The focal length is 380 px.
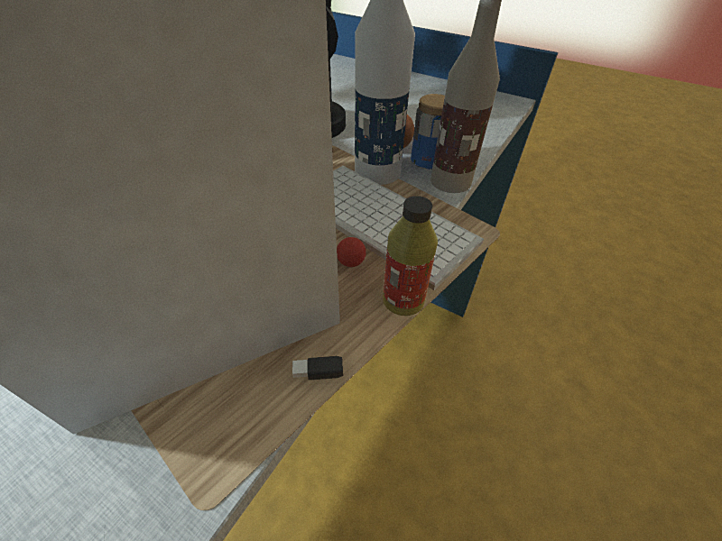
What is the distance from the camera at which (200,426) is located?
386mm

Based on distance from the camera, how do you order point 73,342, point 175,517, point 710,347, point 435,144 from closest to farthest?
1. point 73,342
2. point 175,517
3. point 435,144
4. point 710,347

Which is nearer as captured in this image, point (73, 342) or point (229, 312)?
point (73, 342)

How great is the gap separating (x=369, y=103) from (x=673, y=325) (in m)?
1.765

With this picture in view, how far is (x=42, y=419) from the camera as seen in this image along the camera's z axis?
15.35 inches

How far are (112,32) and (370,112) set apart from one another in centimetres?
44.6

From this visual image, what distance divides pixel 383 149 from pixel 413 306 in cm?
30.2

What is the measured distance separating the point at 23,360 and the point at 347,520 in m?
1.087

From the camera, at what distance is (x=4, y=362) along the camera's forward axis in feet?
0.947

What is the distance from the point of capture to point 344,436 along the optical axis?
1284mm

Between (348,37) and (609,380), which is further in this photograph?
(609,380)

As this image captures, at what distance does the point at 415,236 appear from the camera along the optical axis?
40.0cm

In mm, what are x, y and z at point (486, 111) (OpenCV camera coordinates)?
(193, -245, 577)

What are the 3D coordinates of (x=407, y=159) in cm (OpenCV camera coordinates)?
(9.4, -22.4, 75.6)

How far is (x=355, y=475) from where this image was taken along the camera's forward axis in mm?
1202

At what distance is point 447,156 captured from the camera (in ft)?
2.079

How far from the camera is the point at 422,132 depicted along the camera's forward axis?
679 millimetres
